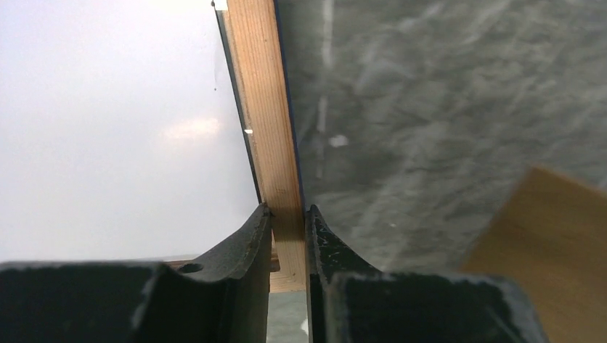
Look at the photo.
> The spot at pixel (425,230) — depth? Tell me briefly.
Maybe 0.177m.
> Tell me which of the spot at pixel (526,109) and the spot at pixel (60,209) sits nearer to the lens. Answer in a sentence.
The spot at pixel (526,109) is nearer the lens.
> Give the depth of the spot at pixel (14,48) relative to the camera. Tell me briefly.
About 0.127m from the camera.
> How far does the camera sit from the spot at pixel (215,61)? Answer in a sentence.
I'd say 0.130m.
> What's the straight distance from the spot at pixel (215,61) over to the spot at pixel (425,137)? Answer in a sentence.
I get 0.101m.
> What's the camera depth reading for the spot at pixel (360,69)? Answer in a sentence.
It's 0.134m away.
